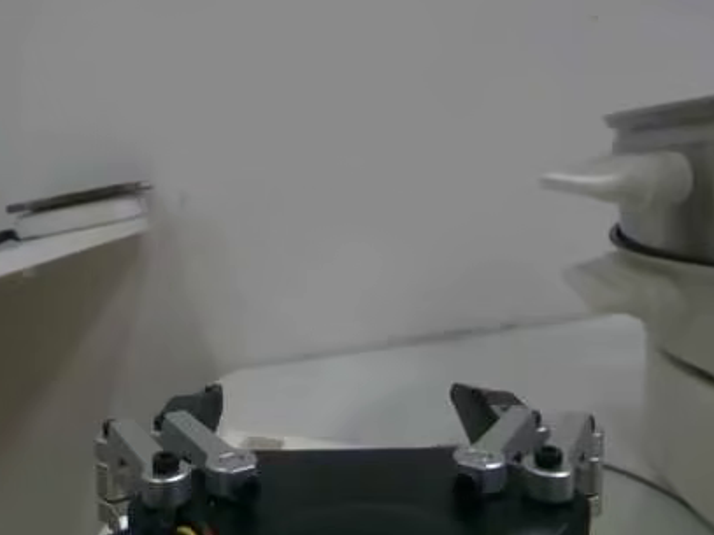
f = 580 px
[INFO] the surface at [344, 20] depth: 25.1 inches.
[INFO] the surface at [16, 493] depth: 29.8 inches.
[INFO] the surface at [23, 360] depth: 28.4 inches.
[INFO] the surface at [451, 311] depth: 27.4 inches.
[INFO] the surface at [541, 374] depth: 21.9 inches.
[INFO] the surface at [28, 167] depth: 26.6 inches.
